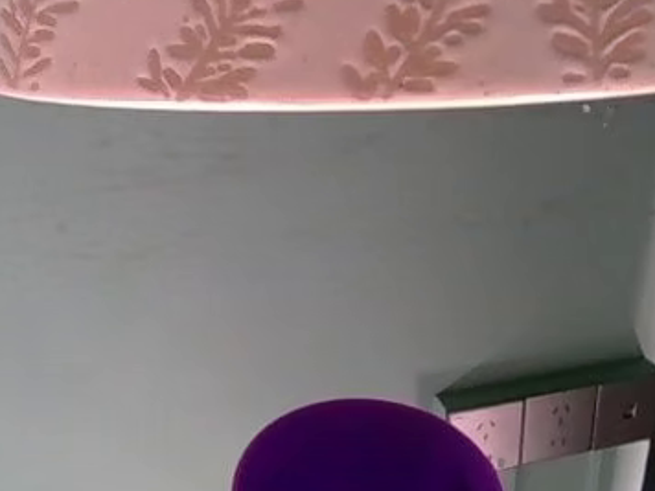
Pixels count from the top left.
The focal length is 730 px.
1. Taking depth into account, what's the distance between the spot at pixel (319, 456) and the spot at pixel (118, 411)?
39.6 cm
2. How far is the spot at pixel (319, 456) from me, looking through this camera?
15.3 cm
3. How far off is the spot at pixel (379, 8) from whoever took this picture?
6.4 cm
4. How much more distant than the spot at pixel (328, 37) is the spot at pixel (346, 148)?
44.7 cm
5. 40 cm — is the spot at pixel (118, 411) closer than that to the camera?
No
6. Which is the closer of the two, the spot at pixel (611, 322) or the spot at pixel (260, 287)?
The spot at pixel (260, 287)
